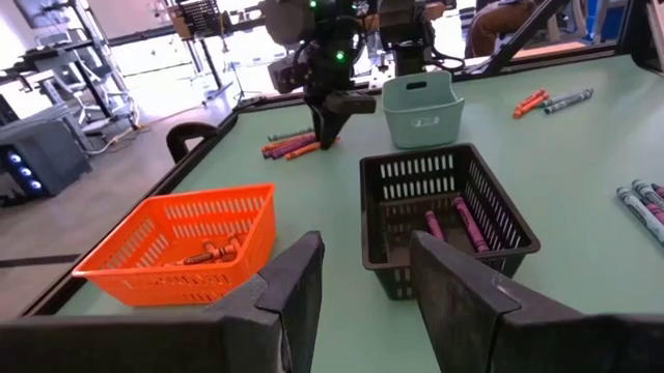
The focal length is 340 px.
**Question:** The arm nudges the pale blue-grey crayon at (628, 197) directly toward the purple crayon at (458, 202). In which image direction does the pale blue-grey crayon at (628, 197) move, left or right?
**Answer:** left

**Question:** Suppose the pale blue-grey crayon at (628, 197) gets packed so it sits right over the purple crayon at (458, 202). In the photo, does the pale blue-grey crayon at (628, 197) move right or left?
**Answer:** left

